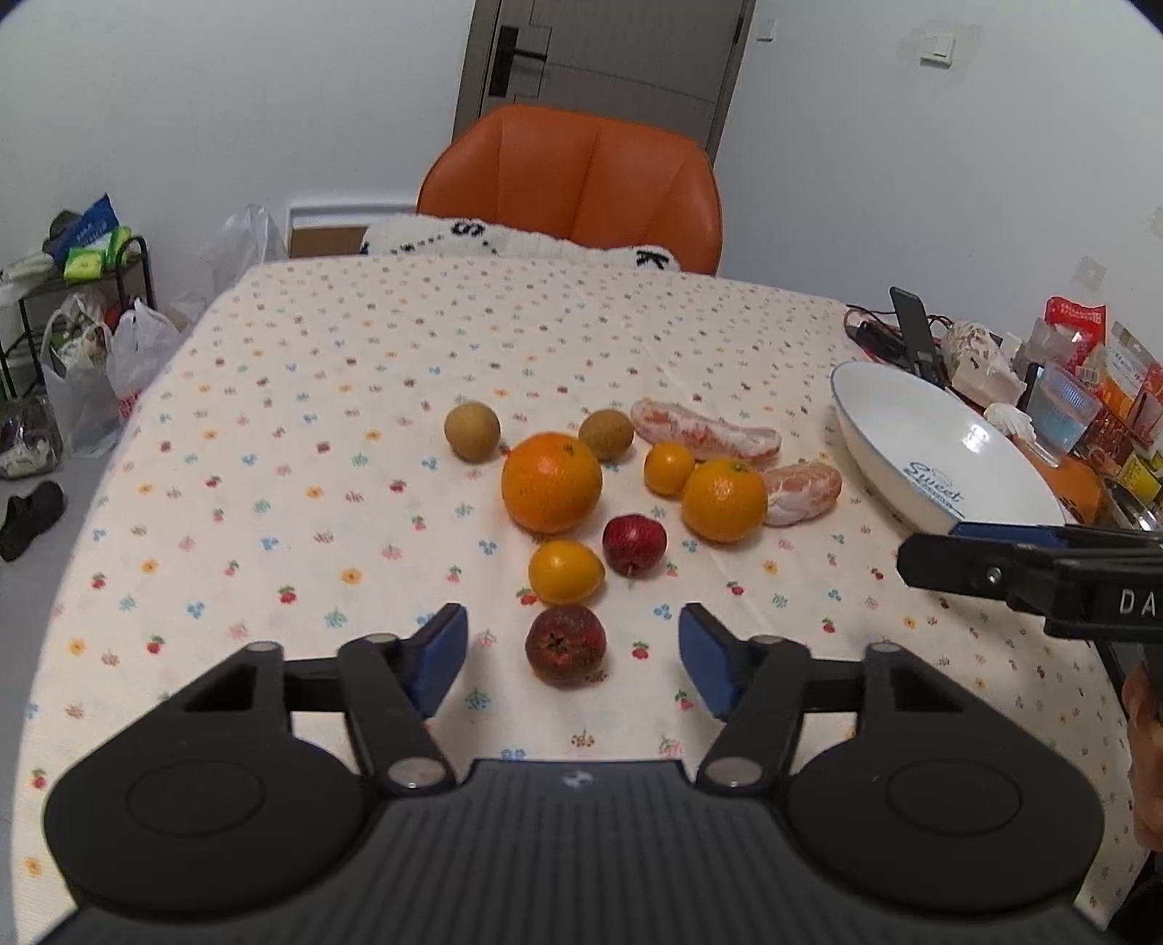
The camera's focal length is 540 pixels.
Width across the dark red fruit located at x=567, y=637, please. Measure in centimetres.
2.6 cm
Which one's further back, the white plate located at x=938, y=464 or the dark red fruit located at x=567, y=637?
the white plate
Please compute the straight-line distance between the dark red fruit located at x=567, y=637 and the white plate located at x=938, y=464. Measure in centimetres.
33.6 cm
